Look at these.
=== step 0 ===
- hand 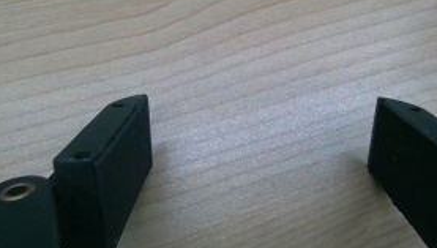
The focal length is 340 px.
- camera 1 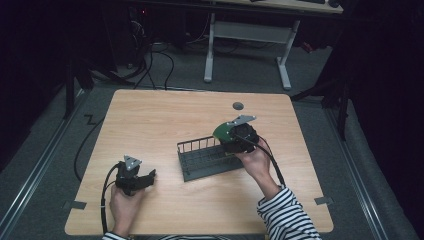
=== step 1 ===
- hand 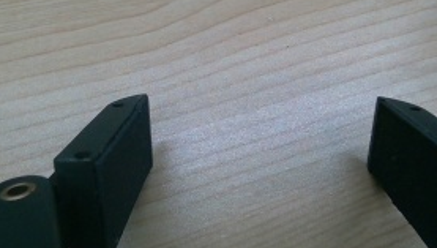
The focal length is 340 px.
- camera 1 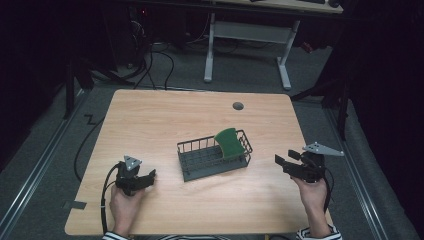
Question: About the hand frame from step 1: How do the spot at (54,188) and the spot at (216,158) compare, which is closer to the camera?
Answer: The spot at (54,188).

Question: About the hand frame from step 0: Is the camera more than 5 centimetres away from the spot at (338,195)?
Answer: Yes.

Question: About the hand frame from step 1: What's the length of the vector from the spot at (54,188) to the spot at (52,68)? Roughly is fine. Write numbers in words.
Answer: Seven centimetres.

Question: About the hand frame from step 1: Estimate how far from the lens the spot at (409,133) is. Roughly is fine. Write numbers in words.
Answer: Eight centimetres.

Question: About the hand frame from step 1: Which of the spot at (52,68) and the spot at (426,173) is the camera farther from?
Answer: The spot at (52,68).

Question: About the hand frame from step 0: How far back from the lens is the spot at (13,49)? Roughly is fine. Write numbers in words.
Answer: Thirteen centimetres.

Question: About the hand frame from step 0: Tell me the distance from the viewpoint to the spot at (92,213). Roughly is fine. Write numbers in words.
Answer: Seven centimetres.

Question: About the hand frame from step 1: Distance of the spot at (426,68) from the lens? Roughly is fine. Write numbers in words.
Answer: Twelve centimetres.

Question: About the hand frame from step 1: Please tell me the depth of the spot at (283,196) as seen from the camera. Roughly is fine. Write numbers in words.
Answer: Ten centimetres.

